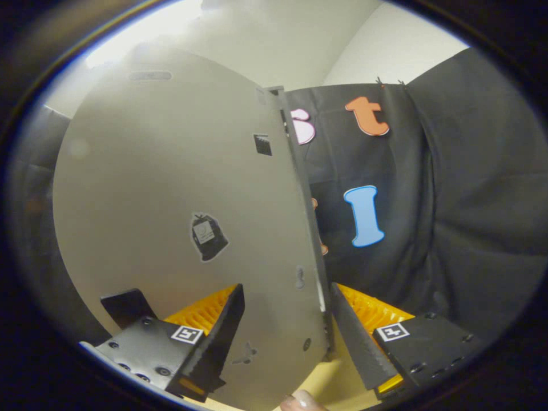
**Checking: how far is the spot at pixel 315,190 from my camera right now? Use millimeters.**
roughly 761 mm

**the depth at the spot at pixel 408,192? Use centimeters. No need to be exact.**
roughly 66 cm

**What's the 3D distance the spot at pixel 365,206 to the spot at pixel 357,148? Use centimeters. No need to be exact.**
roughly 29 cm

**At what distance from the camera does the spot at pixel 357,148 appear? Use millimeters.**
roughly 710 mm

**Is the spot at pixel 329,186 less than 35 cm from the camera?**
no

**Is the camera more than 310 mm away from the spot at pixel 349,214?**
yes

